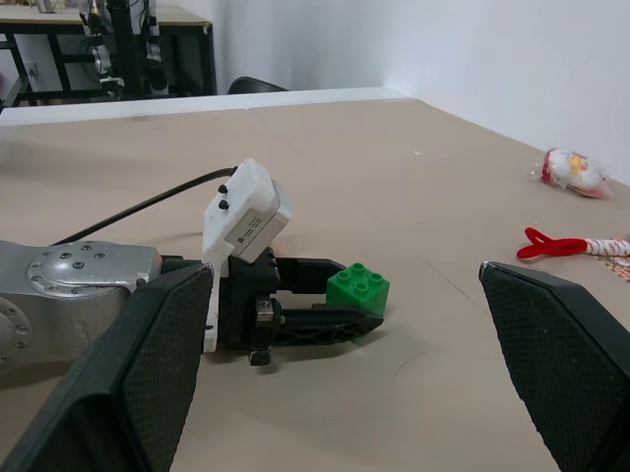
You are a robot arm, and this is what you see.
Operator: The small green studded plastic cube seen at (355, 285) width (centimeters)? Digits only.
Robot: 3.9
Operator: please estimate depth for the small green studded plastic cube seen at (355, 285)
In centimeters, please. Digits only.
Robot: 24.6
